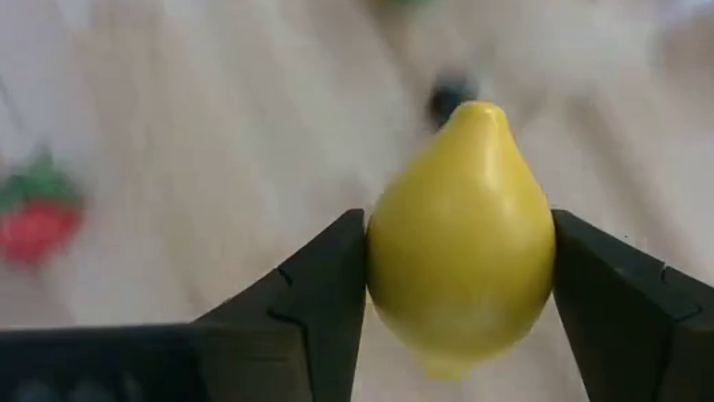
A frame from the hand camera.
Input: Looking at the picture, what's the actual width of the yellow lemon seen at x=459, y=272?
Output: The yellow lemon seen at x=459, y=272: about 41 millimeters.
